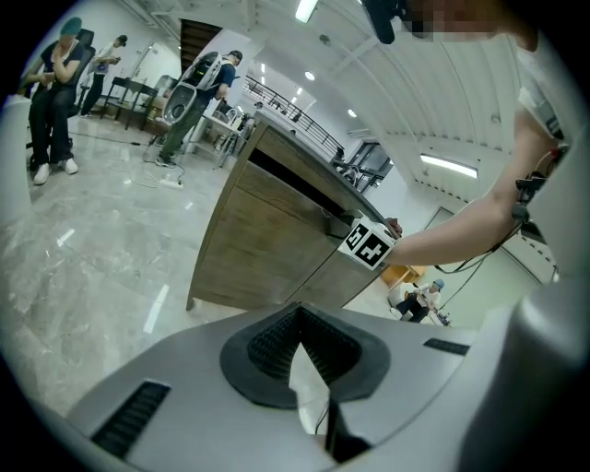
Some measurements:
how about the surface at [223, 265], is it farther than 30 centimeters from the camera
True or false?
true
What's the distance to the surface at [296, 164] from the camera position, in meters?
0.294
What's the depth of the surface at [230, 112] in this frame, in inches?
78.0
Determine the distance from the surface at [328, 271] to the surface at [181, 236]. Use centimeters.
93.2
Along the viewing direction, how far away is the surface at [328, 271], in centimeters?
53.5
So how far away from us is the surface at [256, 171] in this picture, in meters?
0.281
